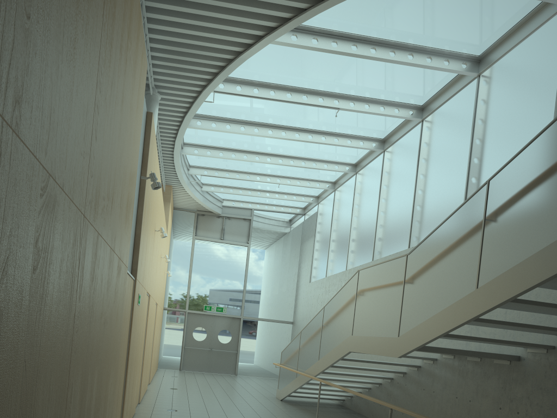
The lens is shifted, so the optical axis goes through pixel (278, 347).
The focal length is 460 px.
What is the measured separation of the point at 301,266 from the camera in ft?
55.0

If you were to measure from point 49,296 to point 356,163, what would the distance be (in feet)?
37.3

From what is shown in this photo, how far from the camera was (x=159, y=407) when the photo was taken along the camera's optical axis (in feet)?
28.0

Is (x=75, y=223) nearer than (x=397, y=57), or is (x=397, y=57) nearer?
(x=75, y=223)

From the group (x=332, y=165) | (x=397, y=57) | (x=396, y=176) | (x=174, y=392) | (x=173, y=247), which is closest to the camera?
(x=397, y=57)

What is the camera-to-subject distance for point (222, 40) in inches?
242

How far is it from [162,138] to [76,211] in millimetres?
8240

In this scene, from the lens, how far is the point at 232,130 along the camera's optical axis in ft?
32.1

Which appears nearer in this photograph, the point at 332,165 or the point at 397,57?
the point at 397,57

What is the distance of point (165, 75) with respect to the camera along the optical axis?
7055 millimetres

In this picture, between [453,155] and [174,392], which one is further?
[174,392]

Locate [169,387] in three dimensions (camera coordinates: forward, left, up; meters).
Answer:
(11.45, 2.70, -1.00)

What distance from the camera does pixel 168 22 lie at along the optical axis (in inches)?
228

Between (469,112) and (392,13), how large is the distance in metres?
2.07

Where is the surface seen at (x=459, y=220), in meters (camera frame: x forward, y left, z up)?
(4.55, -1.79, 1.25)

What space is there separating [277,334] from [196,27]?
1187 centimetres

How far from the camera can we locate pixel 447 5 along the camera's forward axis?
596 centimetres

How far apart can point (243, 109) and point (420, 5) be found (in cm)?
411

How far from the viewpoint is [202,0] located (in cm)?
530

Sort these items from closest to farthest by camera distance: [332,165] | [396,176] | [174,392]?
[396,176], [174,392], [332,165]

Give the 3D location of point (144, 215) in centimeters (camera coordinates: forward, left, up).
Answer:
(593, 172, 169)

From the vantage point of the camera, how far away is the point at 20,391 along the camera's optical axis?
1758 mm

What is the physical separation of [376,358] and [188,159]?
739cm
